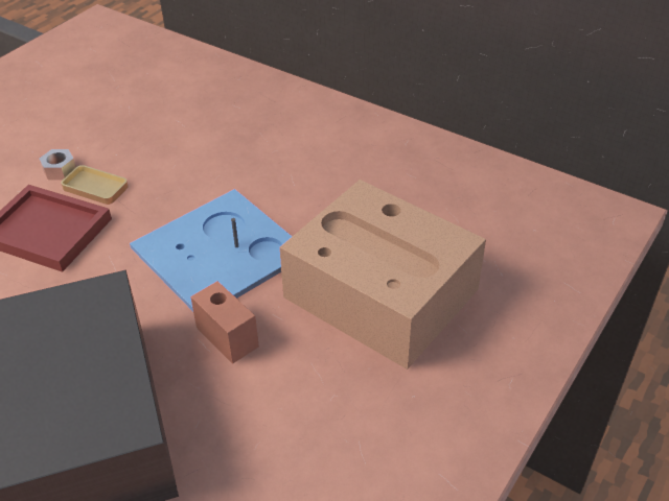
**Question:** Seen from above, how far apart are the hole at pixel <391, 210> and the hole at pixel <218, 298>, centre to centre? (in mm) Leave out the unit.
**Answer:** 208

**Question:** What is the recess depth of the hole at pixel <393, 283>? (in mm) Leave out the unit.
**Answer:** 4

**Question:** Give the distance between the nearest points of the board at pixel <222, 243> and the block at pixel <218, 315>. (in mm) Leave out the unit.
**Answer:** 6

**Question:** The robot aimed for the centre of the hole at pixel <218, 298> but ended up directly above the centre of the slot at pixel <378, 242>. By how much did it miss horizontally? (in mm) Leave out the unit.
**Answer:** 172

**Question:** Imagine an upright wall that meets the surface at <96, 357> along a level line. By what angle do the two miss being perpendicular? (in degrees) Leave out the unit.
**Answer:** 0

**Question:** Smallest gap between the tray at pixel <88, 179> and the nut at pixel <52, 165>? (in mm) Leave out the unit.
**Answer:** 5

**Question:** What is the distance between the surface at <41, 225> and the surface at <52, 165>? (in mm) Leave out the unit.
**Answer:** 103

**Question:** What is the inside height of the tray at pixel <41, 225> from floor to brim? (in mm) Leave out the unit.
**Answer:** 9

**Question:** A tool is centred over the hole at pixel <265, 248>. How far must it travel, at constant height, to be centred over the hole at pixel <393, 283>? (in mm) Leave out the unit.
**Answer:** 185

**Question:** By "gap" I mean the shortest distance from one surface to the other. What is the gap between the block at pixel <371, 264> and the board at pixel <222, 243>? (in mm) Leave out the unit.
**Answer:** 19

